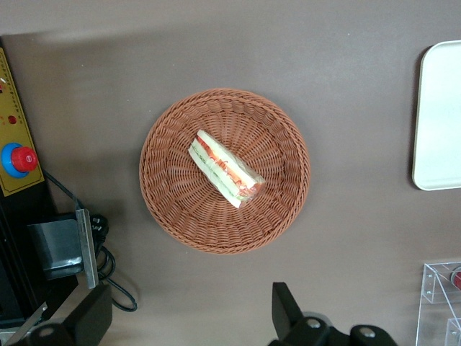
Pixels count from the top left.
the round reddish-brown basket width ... 28.7 cm.
